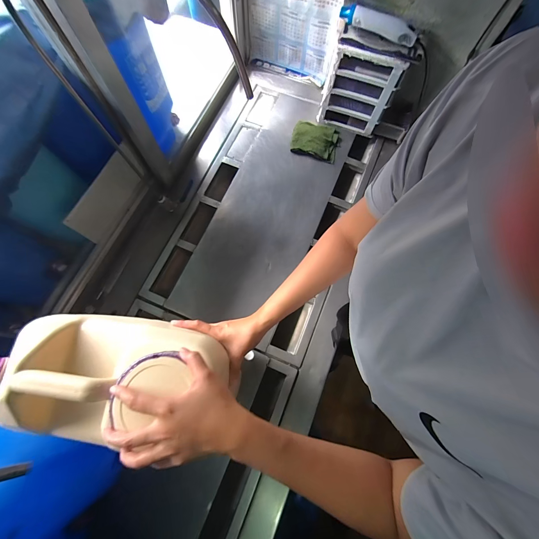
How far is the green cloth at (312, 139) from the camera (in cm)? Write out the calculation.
Edge pixels: (292, 133), (338, 146)
True size: about 17.1 cm
Size in the image = sqrt((338 - 292)^2 + (146 - 133)^2) = 48 px
Focal length: about 270 px
Distance = focal length * true size / size in the image = 270 * 17.1 / 48 = 96.2 cm
